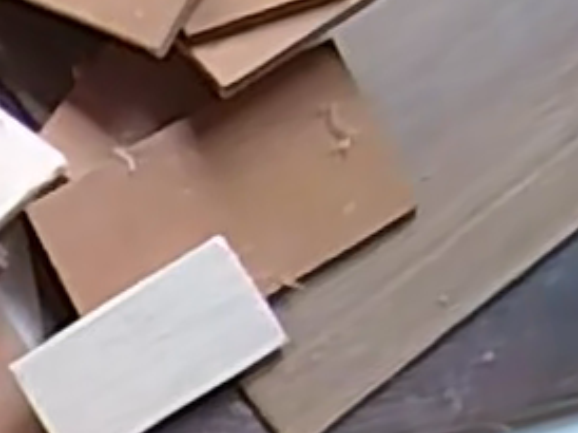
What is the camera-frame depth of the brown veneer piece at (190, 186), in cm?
47.6
